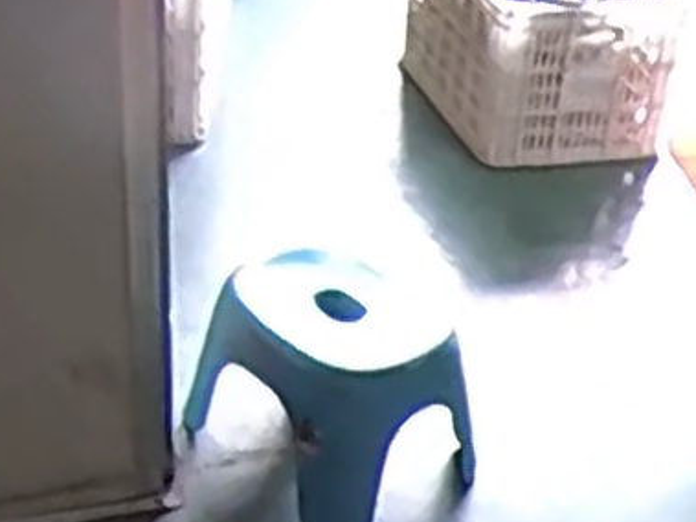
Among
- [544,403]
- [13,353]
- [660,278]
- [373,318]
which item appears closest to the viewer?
[13,353]

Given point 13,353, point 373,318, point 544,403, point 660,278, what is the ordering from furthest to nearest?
1. point 660,278
2. point 544,403
3. point 373,318
4. point 13,353

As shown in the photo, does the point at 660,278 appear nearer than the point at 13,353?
No

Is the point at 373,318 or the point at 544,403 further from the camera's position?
the point at 544,403

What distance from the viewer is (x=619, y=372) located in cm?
160.9

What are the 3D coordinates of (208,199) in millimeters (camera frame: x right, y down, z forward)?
(-190, -84, 1767)

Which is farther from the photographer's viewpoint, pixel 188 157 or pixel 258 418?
pixel 188 157

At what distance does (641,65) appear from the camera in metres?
1.89

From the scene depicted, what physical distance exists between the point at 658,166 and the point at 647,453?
0.61 m

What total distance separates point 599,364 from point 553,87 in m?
0.45

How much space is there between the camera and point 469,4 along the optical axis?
6.212 feet

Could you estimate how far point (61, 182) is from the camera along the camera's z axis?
102.0 centimetres

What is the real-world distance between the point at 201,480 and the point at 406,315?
272mm

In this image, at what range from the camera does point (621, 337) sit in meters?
1.66

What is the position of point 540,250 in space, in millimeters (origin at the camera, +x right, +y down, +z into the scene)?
(266, -14, 1776)

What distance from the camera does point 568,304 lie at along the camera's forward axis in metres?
1.70

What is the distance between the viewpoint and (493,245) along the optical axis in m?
1.77

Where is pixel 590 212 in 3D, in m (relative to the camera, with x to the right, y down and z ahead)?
(0.345, -0.069, 1.828)

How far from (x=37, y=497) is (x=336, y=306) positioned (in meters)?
0.34

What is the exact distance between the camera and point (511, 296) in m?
1.70

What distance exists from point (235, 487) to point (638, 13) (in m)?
0.95

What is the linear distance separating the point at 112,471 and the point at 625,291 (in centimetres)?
78.6

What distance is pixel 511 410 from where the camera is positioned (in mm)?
1478
